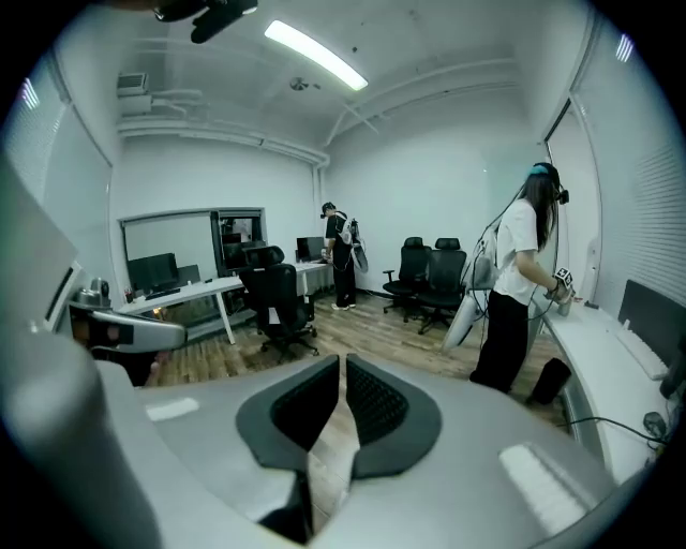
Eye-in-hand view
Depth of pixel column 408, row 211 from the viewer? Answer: About 2.38 m.
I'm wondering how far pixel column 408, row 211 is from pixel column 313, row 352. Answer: About 2.41 m.
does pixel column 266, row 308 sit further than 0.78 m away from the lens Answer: Yes.
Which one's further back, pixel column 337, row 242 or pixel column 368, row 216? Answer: Pixel column 368, row 216.
